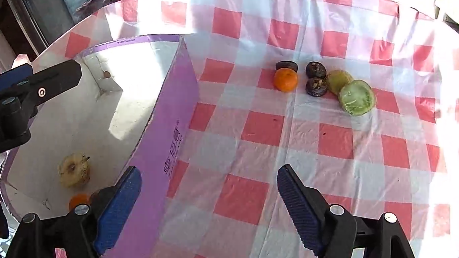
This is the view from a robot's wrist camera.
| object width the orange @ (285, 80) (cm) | 4 |
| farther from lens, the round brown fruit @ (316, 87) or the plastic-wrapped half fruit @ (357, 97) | round brown fruit |
